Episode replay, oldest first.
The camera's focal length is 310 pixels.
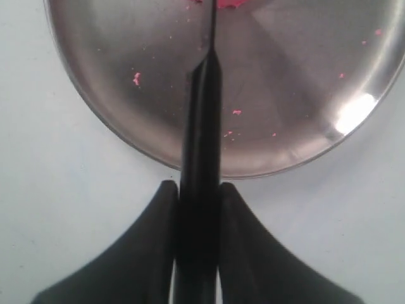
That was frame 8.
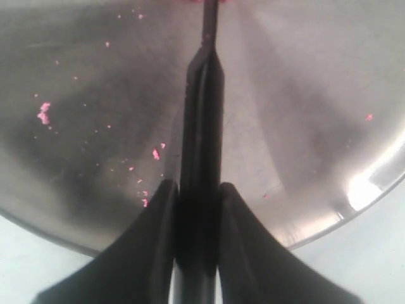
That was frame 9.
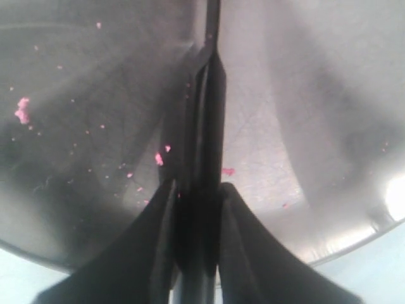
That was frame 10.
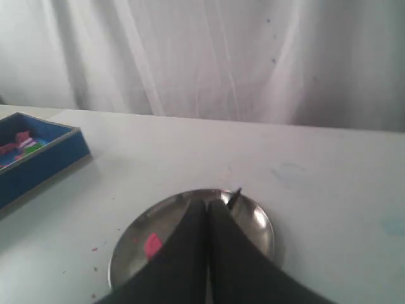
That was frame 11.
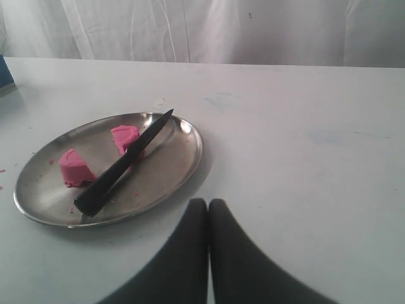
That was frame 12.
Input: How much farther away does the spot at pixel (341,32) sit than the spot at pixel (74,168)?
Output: ~24.5cm
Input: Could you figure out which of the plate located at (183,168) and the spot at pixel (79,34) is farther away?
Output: the spot at pixel (79,34)
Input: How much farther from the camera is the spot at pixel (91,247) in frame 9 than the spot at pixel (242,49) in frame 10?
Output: 3.6cm
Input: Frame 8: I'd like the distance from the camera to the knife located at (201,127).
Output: ~11.4cm
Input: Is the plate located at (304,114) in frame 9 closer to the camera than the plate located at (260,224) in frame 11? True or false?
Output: true
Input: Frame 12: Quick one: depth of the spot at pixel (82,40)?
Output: ~95.0cm
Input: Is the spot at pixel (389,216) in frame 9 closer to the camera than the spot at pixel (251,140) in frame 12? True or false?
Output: true
